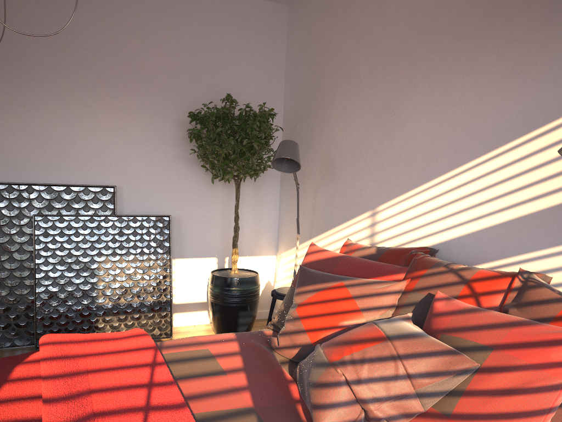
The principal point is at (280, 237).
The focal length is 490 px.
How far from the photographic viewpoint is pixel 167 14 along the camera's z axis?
3.98 meters

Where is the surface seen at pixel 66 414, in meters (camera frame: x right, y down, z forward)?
(-0.65, 0.53, 1.47)

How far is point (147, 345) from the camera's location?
2.08 meters

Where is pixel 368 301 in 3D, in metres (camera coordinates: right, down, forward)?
(0.42, 0.30, 2.32)

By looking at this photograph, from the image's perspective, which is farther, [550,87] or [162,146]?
[162,146]

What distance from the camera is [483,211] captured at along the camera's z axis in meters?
2.45

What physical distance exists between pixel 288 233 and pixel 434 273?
2245 millimetres

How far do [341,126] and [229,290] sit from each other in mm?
1562

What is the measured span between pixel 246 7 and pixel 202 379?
344cm

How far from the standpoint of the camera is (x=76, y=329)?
3.74 m

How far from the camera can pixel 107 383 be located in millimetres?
1812

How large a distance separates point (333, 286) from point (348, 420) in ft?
2.90

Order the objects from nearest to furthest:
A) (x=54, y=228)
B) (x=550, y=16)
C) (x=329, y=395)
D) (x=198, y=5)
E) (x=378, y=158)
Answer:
(x=329, y=395)
(x=550, y=16)
(x=378, y=158)
(x=54, y=228)
(x=198, y=5)

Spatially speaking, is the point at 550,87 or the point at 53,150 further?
the point at 53,150

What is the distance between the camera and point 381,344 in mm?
1764

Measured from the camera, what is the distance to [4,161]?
3.62 m

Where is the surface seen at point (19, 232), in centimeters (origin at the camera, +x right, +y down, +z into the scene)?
(-196, -4, 364)

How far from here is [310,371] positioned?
73.2 inches

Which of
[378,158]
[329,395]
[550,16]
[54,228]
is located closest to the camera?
[329,395]

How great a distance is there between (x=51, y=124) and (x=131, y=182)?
28.7 inches

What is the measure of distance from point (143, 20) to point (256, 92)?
110cm

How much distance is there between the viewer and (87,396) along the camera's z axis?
1701mm

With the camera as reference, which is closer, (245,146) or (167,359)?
(167,359)
